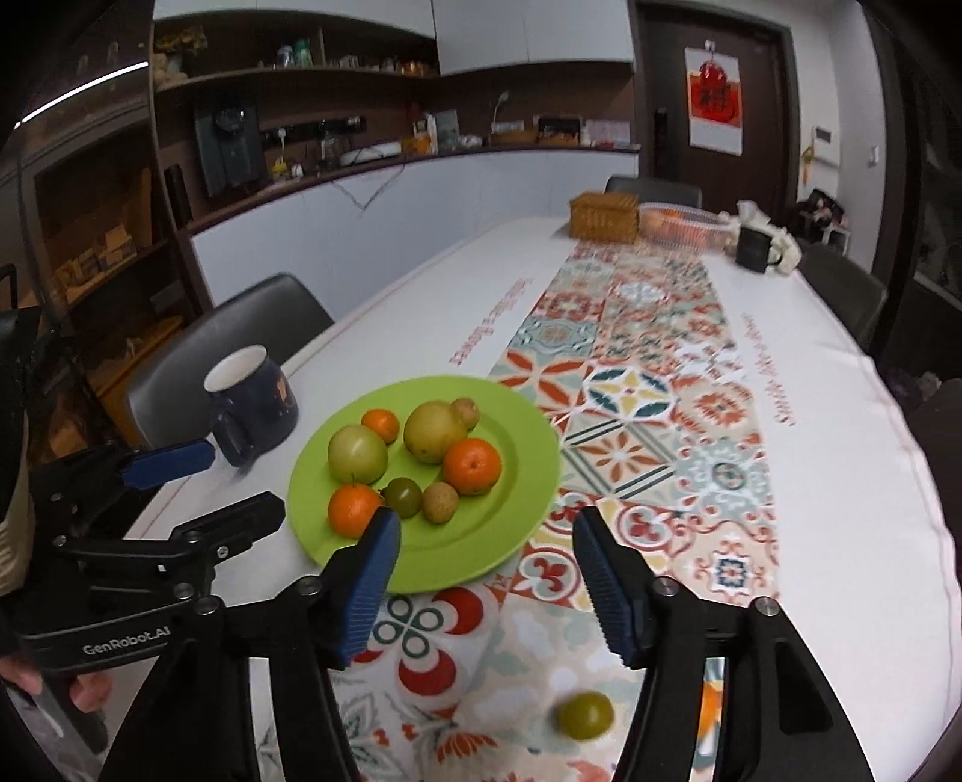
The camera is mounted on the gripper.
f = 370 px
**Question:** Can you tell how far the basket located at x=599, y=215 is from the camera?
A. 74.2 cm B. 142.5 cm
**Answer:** A. 74.2 cm

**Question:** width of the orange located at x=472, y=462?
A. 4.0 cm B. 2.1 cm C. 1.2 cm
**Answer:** A. 4.0 cm

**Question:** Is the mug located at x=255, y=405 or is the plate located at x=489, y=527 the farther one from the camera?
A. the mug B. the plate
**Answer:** A. the mug

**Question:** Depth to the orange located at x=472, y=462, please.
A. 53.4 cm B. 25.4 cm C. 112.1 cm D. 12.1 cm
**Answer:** B. 25.4 cm

